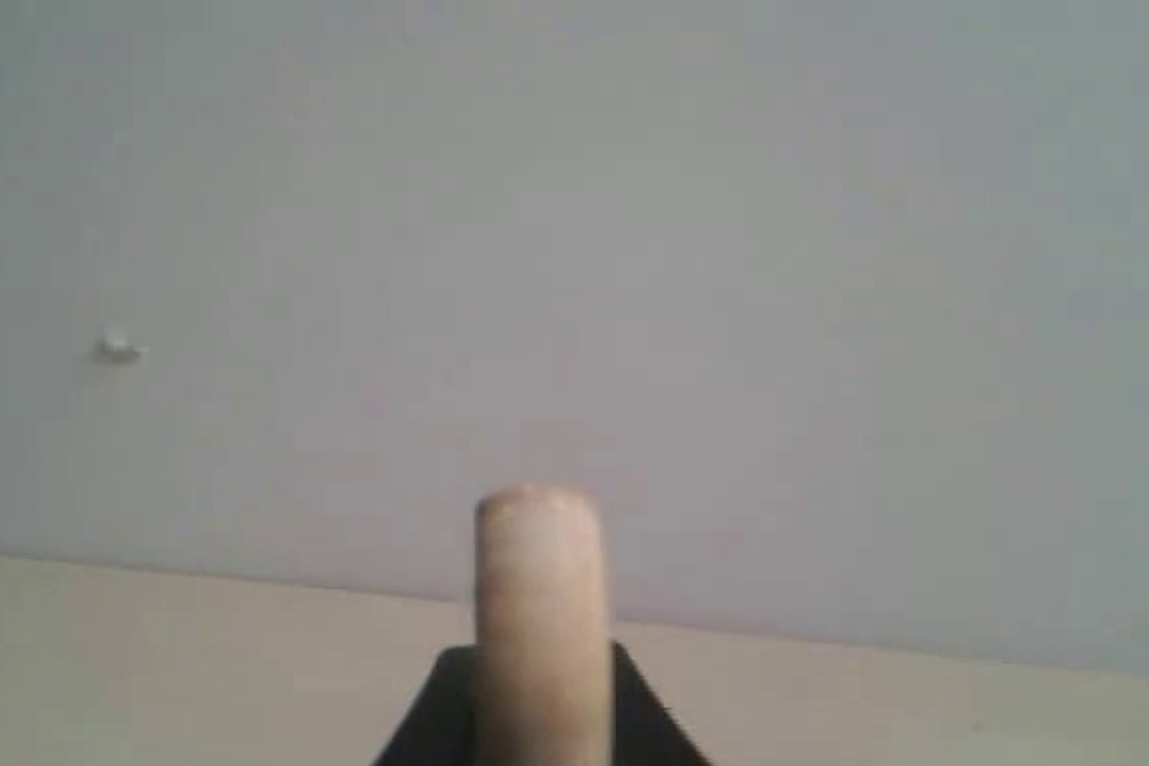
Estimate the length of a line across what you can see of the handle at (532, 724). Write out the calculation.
True span ≈ 1.1 cm
Opposite edges: (476, 724), (613, 726)
Span in pixels = √((613 - 476)² + (726 - 724)²) = 137 px
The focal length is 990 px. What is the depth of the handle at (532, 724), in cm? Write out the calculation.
Distance = focal length · true span / span in pixels = 990 · 1.1 / 137 = 7.9 cm
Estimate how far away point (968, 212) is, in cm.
36.4
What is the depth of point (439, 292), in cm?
43.2
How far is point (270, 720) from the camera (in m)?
0.41
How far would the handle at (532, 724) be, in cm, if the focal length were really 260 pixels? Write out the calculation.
Distance = focal length · true span / span in pixels = 260 · 1.1 / 137 = 2.1 cm
